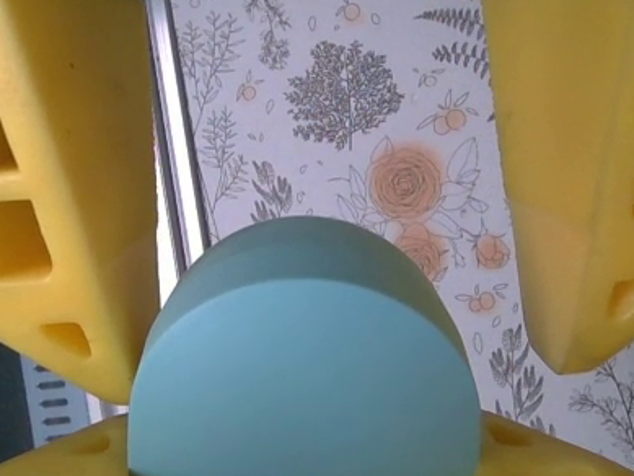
* **distance from the spot at (597, 7) to the spot at (269, 96) (centimeters):** 30.2
* **the spot at (271, 439) z distance from camera (centimeters):** 6.8
* **closer to camera (the spot at (250, 87) vs the spot at (347, 248)):** spot at (347, 248)
* **depth diff the spot at (269, 96) - the spot at (199, 413) (centimeters):** 28.7
* **the spot at (597, 7) camera depth (centimeters):** 6.3
* **the spot at (279, 308) distance from viewpoint (centimeters):** 6.4
